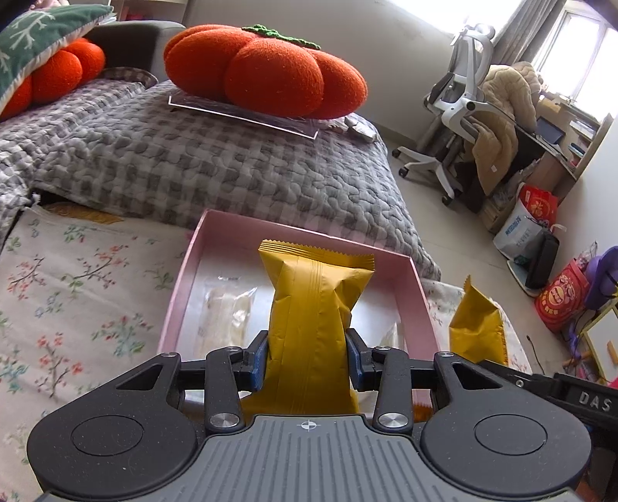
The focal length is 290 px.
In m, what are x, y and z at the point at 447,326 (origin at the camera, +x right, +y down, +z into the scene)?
(0.192, 0.083, 0.366)

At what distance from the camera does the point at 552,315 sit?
3.635ft

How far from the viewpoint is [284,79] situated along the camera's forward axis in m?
0.319

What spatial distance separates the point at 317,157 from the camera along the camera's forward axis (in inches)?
15.34

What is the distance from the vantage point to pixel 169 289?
0.847 ft

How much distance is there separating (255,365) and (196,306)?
0.590 feet

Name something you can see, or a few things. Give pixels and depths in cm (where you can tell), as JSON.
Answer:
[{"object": "floral cloth", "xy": [77, 278], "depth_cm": 21.7}, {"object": "yellow snack packet", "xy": [313, 305], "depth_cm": 13.3}, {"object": "orange pumpkin cushion", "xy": [266, 69], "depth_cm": 30.7}, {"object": "white office chair", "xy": [459, 100], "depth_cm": 122.2}, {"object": "clear tray", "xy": [247, 114]}, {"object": "shallow pink box", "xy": [419, 293], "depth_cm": 31.5}]

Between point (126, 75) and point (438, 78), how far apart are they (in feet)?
7.329

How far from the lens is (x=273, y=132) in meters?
0.403

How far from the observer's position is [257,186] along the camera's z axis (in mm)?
322

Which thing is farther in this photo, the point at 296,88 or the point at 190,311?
the point at 296,88

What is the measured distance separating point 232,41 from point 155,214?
26.6 centimetres

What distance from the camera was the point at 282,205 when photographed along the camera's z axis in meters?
0.330

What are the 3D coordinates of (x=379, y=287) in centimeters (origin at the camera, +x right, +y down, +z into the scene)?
(8.8, 2.5, 36.0)

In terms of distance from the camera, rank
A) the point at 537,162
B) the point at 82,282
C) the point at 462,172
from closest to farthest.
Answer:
the point at 82,282 → the point at 537,162 → the point at 462,172

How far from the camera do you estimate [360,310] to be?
32.6 centimetres

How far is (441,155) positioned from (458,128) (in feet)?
1.318

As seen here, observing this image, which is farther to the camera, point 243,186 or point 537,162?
point 537,162
